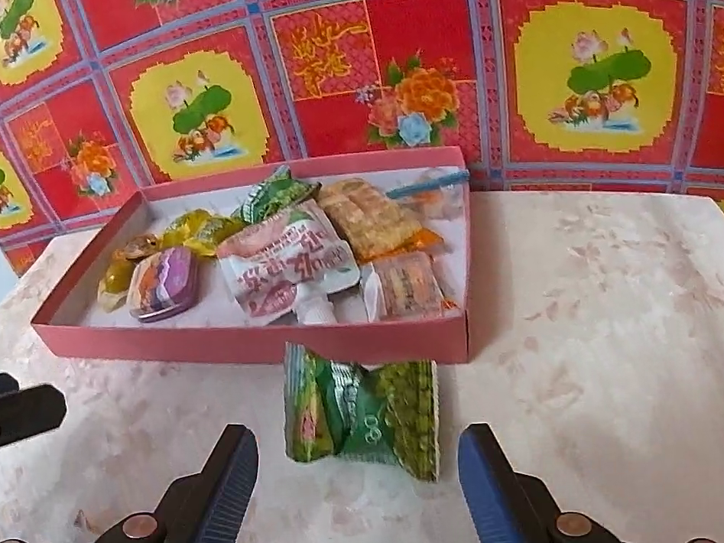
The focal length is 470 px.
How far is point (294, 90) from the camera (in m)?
0.302
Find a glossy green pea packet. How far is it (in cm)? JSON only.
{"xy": [344, 408], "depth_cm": 17.8}
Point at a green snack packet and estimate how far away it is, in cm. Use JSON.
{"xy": [280, 187], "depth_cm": 31.4}
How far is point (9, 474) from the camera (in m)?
0.211
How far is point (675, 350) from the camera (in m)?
0.188
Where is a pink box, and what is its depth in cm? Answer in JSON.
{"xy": [204, 346], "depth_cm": 23.5}
